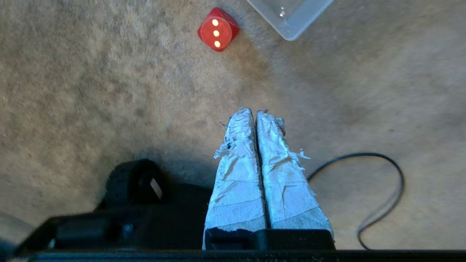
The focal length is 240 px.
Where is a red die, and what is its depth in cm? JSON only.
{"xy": [219, 29], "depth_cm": 34.1}
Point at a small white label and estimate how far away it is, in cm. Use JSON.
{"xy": [154, 185], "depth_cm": 51.9}
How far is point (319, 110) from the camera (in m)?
0.451
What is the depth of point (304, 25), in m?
0.302
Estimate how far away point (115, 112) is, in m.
0.497
